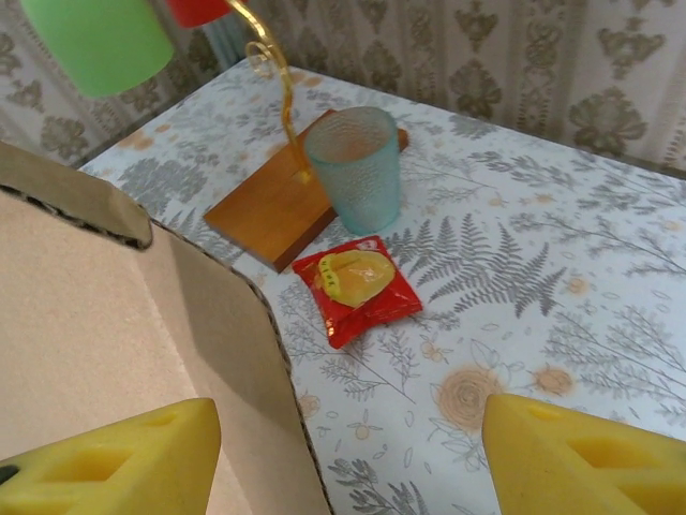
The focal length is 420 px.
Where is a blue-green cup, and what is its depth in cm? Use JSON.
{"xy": [355, 161], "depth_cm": 31.2}
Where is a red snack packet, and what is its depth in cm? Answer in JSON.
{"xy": [357, 280], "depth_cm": 33.5}
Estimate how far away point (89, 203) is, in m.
0.07
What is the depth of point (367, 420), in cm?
29.2
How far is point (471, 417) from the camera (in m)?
0.28
